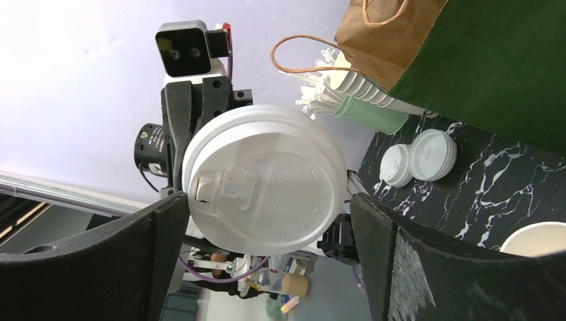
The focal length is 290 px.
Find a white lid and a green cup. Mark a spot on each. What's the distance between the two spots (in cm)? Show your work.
White lid: pixel (264, 165), depth ≈ 13.7 cm
Green cup: pixel (384, 118), depth ≈ 64.9 cm
Gap across the image ≈ 25.6 cm
Depth gap = 64.9 - 13.7 = 51.2 cm
Straight-line distance = sqrt(gap across the image^2 + depth gap^2) = sqrt(25.6^2 + 51.2^2) = 57.2 cm
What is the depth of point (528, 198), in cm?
35.6
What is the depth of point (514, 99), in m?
0.24
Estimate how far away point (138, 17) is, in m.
0.65
